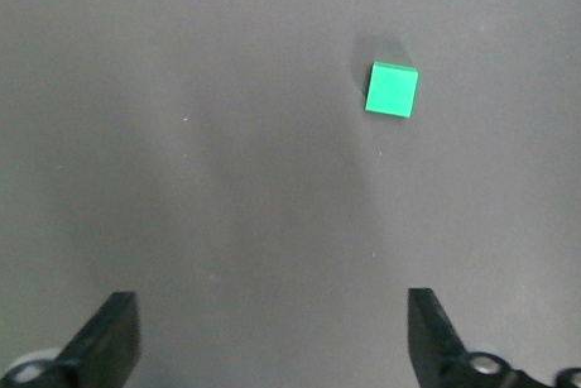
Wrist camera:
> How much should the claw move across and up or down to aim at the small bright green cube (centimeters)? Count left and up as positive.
(-7.8, 8.7)
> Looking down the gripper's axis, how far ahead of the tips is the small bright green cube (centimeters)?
22.3
